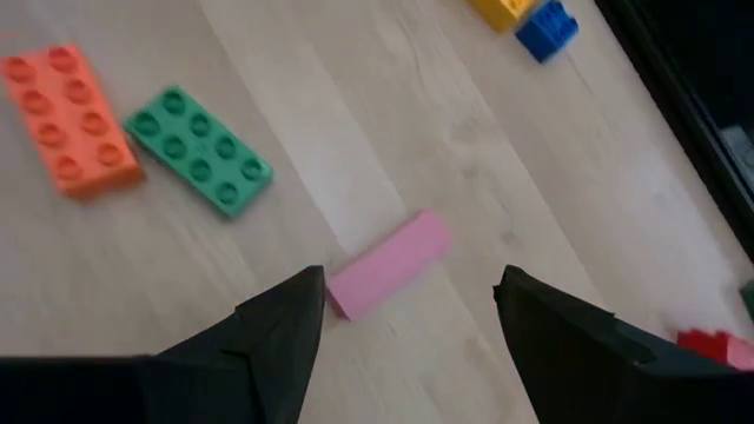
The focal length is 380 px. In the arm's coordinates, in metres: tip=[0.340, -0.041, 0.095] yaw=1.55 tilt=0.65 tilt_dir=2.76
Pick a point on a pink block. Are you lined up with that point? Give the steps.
Pink block: at (385, 269)
Going straight down, the gripper lands at: (353, 291)
Offset right in the picture ≈ 0.019 m
Offset up in the picture ≈ 0.012 m
Picture right, in the arm's axes = (cos(yaw), sin(yaw)) = (cos(1.55), sin(1.55)) = (0.021, 1.000)
Picture up, in the arm's axes = (-sin(yaw), cos(yaw)) = (-1.000, 0.021)
Move = offset right × picture right + offset up × picture up = 0.019 × (0.021, 1.000) + 0.012 × (-1.000, 0.021) = (-0.012, 0.019) m
Target = tip + move = (0.340, -0.041) + (-0.012, 0.019) = (0.328, -0.022) m
Distance to move = √((-0.012)² + 0.019²) = 0.022 m
Lined up (within 0.02 m)? 0.022 ≥ 0.02, so no
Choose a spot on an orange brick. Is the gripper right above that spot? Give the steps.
Orange brick: at (51, 81)
Going straight down, the gripper lands at: (353, 291)
Offset right in the picture ≈ -0.140 m
Offset up in the picture ≈ 0.087 m
Picture right, in the arm's axes = (cos(yaw), sin(yaw)) = (cos(1.55), sin(1.55)) = (0.021, 1.000)
Picture up, in the arm's axes = (-sin(yaw), cos(yaw)) = (-1.000, 0.021)
Move = offset right × picture right + offset up × picture up = -0.140 × (0.021, 1.000) + 0.087 × (-1.000, 0.021) = (-0.090, -0.138) m
Target = tip + move = (0.340, -0.041) + (-0.090, -0.138) = (0.250, -0.179) m
Distance to move = √((-0.090)² + (-0.138)²) = 0.165 m
Lined up (within 0.02 m)? 0.165 ≥ 0.02, so no
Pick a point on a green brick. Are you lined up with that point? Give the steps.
Green brick: at (182, 134)
Going straight down, the gripper lands at: (353, 291)
Offset right in the picture ≈ -0.085 m
Offset up in the picture ≈ 0.070 m
Picture right, in the arm's axes = (cos(yaw), sin(yaw)) = (cos(1.55), sin(1.55)) = (0.021, 1.000)
Picture up, in the arm's axes = (-sin(yaw), cos(yaw)) = (-1.000, 0.021)
Move = offset right × picture right + offset up × picture up = -0.085 × (0.021, 1.000) + 0.070 × (-1.000, 0.021) = (-0.072, -0.084) m
Target = tip + move = (0.340, -0.041) + (-0.072, -0.084) = (0.268, -0.125) m
Distance to move = √((-0.072)² + (-0.084)²) = 0.111 m
Lined up (within 0.02 m)? 0.111 ≥ 0.02, so no
